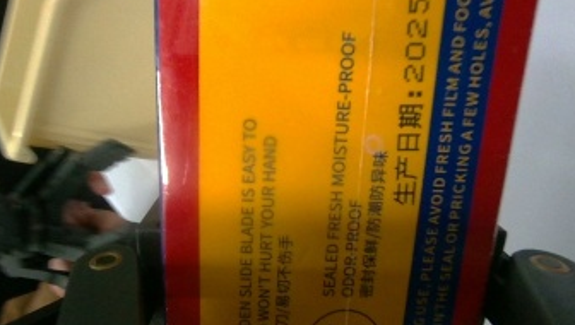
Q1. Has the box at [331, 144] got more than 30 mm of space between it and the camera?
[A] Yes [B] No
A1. [A] Yes

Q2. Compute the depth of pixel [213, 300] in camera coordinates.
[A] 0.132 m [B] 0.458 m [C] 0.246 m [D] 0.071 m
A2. [D] 0.071 m

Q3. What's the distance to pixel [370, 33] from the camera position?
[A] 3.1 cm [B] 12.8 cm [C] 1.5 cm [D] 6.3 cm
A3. [D] 6.3 cm

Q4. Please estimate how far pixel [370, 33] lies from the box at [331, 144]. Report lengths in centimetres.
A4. 1.9 cm

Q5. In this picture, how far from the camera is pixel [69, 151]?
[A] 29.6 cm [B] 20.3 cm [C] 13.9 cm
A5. [A] 29.6 cm

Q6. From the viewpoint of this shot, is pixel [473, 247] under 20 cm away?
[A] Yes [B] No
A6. [A] Yes

